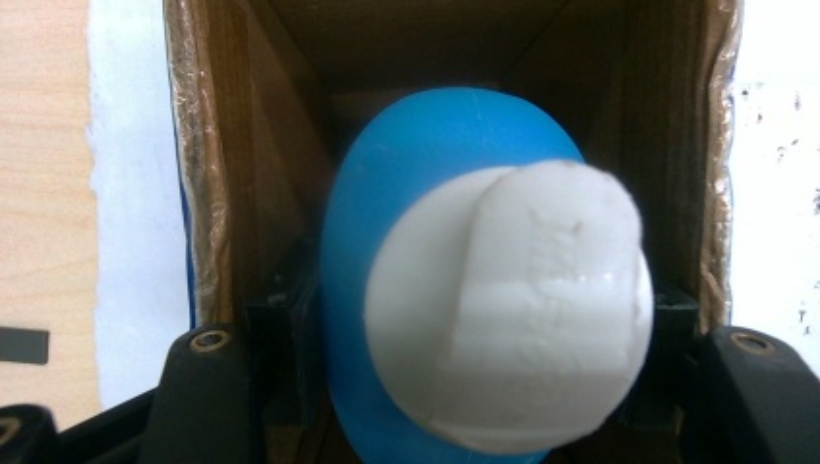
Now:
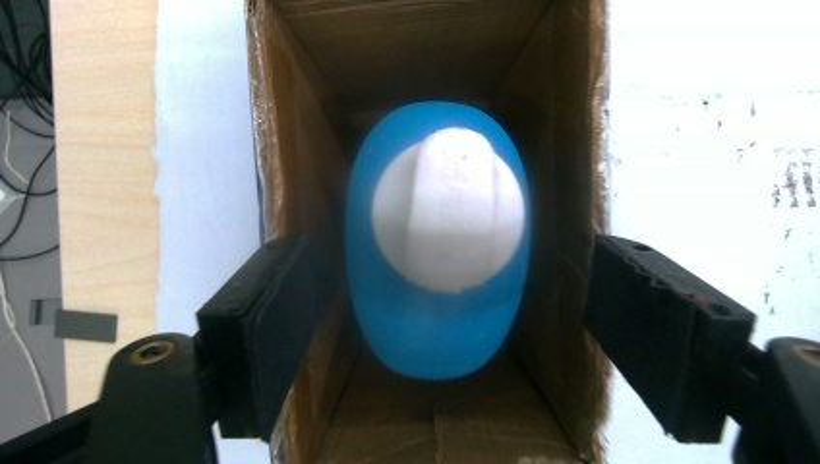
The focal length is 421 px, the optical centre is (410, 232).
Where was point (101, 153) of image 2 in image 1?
[23, 135]
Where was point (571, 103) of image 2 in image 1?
[660, 86]
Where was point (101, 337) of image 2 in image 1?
[29, 357]
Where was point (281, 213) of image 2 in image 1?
[223, 244]
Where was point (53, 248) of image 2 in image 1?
hidden
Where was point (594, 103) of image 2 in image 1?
[713, 86]
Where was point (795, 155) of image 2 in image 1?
out of view
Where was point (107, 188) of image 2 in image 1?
[32, 178]
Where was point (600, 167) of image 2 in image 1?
[720, 185]
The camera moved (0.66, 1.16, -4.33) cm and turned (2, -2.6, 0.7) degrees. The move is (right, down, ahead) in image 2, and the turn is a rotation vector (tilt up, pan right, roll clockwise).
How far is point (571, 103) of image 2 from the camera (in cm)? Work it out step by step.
Same point in image 1: (660, 86)
Lens distortion: small
Corrected for the turn = (660, 86) rotated by (-2, 2.6, -0.7) degrees = (682, 95)
Parallax in x = 682 - 571 = 111 px
Pixels from centre = 682 - 410 = 272 px
Depth = (focal length * move right - pixels from centre * move ahead) / parallax = (421 * 0.66 - 272 * (-4.33)) / 111 = (277.86 - (-1177.76)) / 111 = 1455.62 / 111 = 13.1 cm
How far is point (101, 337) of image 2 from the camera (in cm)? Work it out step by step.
Same point in image 1: (29, 357)
Lens distortion: small
Corrected for the turn = (29, 357) rotated by (-2, 2.6, -0.7) degrees = (60, 372)
Parallax in x = 60 - 101 = -41 px
Pixels from centre = 60 - 410 = -350 px
Depth = (focal length * move right - pixels from centre * move ahead) / parallax = (421 * 0.66 - (-350) * (-4.33)) / (-41) = (277.86 - 1515.5) / (-41) = -1237.64 / (-41) = 30.2 cm
